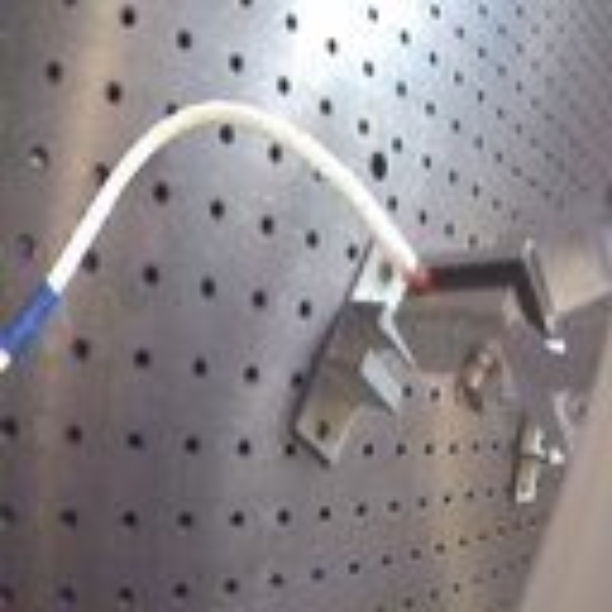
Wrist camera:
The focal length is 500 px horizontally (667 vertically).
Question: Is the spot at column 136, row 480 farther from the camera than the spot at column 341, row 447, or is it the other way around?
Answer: spot at column 341, row 447

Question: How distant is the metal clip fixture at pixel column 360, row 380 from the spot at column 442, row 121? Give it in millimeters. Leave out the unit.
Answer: 134

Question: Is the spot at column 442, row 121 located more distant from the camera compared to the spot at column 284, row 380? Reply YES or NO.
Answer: YES.

